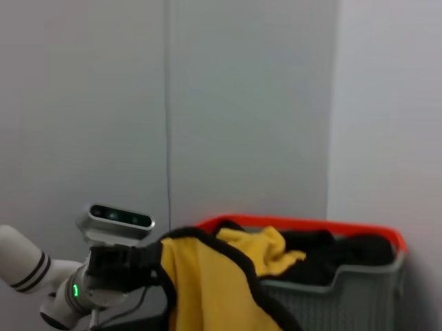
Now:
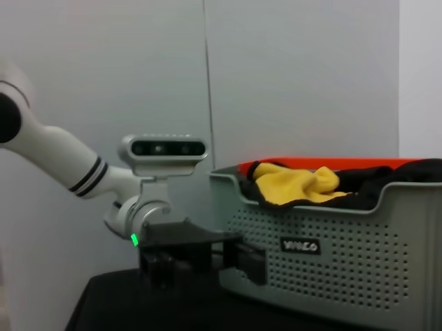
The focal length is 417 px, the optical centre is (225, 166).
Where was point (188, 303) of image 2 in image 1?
out of view
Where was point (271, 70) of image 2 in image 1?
[226, 138]
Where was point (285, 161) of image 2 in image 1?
[237, 219]
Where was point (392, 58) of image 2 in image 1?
[326, 129]
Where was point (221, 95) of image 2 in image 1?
[181, 160]
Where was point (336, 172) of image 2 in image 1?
[282, 232]
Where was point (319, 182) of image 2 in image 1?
[271, 247]
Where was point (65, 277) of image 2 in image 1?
out of view
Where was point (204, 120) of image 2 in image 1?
[164, 182]
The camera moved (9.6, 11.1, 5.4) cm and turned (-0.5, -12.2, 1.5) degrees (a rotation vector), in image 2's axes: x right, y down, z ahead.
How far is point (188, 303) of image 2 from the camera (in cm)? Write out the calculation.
Same point in image 1: out of view, so can't triangulate
Estimated depth ≈ 63.8 cm
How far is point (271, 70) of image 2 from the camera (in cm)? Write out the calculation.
Same point in image 1: (226, 138)
Lens distortion: small
Corrected for the turn = (226, 138) rotated by (0.5, 12.2, -1.5) degrees = (315, 132)
Shift in y = 132 - 70 = 62 px
Pixels from centre = 132 - 166 = -34 px
Depth = (focal length * move down - pixels from centre * move ahead) / shift = (417 * 11.1 - (-34) * 5.4) / 62 = (4628.7 - (-183.6)) / 62 = 4812.3 / 62 = 77.6 cm
